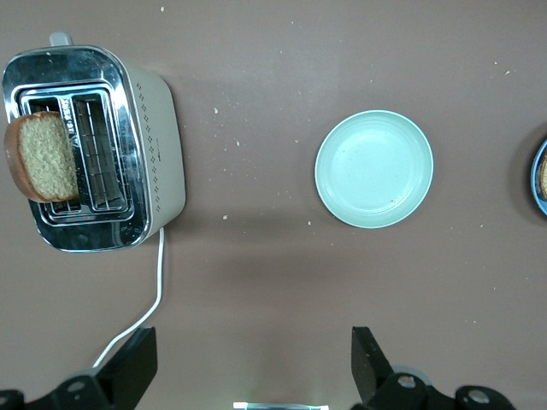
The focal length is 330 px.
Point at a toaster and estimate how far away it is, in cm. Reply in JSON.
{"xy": [114, 106], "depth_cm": 38.2}
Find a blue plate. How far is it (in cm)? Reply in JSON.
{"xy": [374, 158], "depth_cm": 56.4}
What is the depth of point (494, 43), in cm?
52.8
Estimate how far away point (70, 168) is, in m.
0.41
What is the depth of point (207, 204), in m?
0.59
